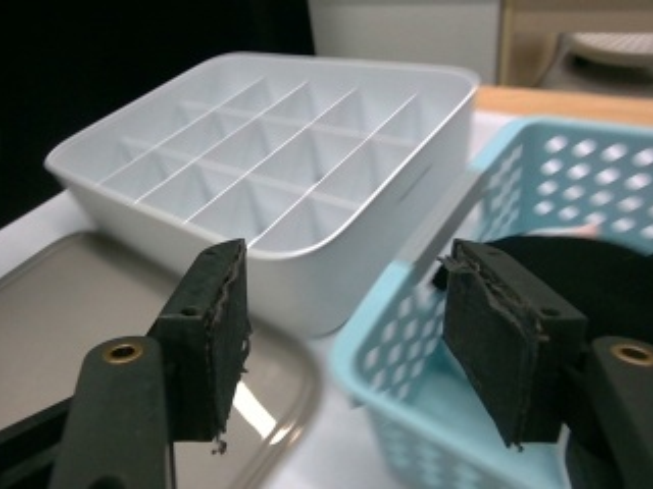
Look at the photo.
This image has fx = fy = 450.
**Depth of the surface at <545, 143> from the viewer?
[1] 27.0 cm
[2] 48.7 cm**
1

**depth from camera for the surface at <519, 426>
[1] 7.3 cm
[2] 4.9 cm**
1

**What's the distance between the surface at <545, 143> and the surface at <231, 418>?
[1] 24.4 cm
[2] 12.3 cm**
1

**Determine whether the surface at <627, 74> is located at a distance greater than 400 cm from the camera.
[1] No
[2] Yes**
1

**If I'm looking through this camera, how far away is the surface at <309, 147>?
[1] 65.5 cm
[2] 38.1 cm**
2

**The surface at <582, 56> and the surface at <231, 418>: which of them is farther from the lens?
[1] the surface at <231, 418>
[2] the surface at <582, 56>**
2

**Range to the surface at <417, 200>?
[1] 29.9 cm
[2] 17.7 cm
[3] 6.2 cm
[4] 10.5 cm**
1

